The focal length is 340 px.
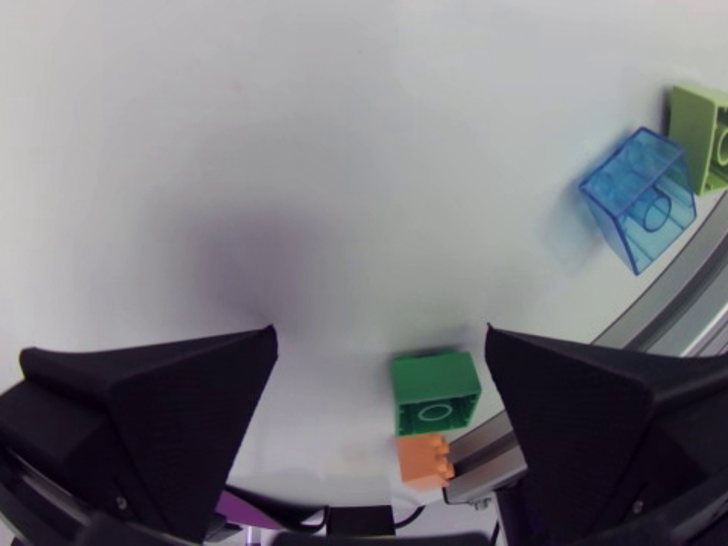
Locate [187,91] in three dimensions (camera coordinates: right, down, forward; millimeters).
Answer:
(-45, -44, 69)

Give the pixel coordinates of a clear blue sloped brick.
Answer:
[642, 197]

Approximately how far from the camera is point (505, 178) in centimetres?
8.8

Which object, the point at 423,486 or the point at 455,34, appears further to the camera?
the point at 423,486

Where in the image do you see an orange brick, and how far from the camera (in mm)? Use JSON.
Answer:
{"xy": [425, 454], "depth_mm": 162}

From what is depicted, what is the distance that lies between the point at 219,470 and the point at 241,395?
23 mm

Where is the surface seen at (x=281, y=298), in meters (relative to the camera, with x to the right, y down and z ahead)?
(-0.028, 0.009, 0.113)

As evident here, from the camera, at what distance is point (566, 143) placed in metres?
0.081

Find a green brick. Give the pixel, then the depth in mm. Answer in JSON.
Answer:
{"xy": [437, 396], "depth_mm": 113}

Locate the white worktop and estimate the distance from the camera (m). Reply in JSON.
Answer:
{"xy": [288, 152], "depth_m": 0.082}

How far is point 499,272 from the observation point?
11.0 centimetres

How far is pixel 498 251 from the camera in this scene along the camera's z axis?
104 mm

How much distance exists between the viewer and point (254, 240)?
9.8 cm

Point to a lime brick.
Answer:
(710,137)

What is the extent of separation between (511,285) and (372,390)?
0.077m

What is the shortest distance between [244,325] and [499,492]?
0.565ft

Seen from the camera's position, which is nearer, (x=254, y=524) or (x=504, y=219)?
(x=504, y=219)

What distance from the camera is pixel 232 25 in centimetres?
6.0

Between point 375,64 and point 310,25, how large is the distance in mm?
18

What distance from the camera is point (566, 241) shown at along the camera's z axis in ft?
0.338

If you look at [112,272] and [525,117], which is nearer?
[525,117]

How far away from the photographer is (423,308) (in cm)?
11.8
